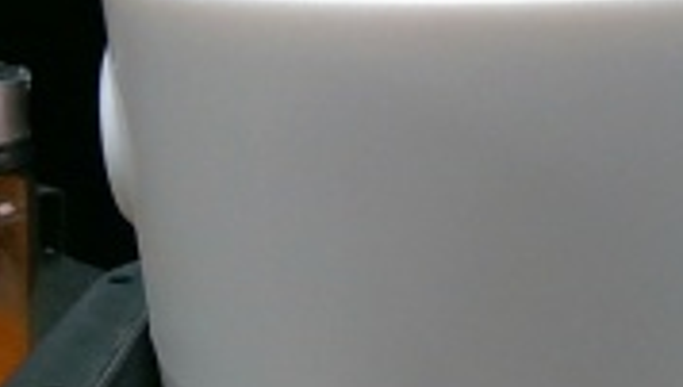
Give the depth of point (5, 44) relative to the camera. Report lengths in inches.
Somewhere near 43.3in.
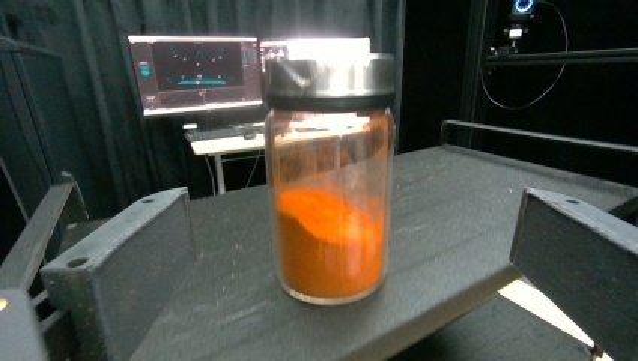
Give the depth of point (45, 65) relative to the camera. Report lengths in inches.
Somewhere near 46.3in.
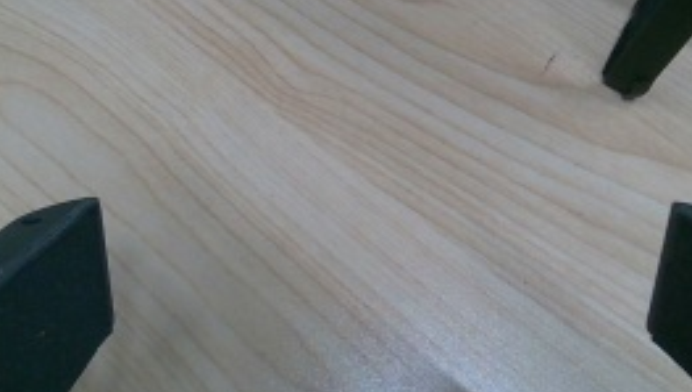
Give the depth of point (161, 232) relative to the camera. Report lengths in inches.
Somewhere near 3.3in.
